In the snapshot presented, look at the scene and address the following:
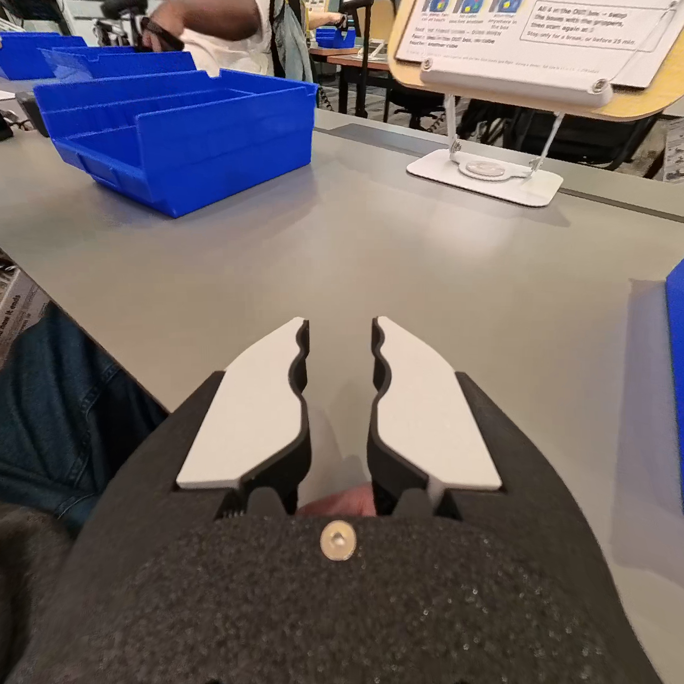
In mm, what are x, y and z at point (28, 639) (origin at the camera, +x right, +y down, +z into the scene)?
(-180, 171, 165)

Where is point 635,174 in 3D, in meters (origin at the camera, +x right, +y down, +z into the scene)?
(2.645, -1.513, 2.591)

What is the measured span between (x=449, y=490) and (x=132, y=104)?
605mm

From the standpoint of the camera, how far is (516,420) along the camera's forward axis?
0.186m

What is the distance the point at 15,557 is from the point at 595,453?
1.230 ft

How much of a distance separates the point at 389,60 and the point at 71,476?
61.3 cm

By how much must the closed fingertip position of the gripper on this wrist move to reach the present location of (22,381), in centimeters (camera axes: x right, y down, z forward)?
(-31.7, 4.8, 14.2)

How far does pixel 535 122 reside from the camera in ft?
4.574

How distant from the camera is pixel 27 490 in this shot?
238 mm

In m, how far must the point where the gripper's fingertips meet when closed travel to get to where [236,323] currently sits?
0.126

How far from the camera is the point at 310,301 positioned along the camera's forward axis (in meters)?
0.257

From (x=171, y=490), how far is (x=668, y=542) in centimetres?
22.7

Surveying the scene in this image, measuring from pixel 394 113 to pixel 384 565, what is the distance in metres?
4.109

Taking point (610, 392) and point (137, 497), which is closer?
point (137, 497)

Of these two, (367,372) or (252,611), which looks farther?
(367,372)

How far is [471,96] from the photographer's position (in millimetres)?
366

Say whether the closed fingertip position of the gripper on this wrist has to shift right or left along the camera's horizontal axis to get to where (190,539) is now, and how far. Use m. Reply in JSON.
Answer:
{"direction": "left", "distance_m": 0.025}

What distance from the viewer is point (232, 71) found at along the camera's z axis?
48.4 centimetres

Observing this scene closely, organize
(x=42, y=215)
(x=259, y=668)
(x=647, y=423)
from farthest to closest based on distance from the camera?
(x=42, y=215) > (x=647, y=423) > (x=259, y=668)

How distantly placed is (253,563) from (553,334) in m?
0.274

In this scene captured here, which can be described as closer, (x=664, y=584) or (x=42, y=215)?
(x=664, y=584)

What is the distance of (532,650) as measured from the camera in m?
0.038

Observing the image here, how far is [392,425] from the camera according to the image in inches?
2.96

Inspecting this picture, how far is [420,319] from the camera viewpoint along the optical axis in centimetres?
24.7

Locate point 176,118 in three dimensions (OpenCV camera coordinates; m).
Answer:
(-0.166, -0.225, 0.288)

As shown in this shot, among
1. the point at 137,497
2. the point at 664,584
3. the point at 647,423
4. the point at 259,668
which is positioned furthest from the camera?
the point at 647,423

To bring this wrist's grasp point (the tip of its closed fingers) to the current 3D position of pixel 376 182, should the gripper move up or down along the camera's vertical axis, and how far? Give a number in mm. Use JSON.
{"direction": "up", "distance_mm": 240}
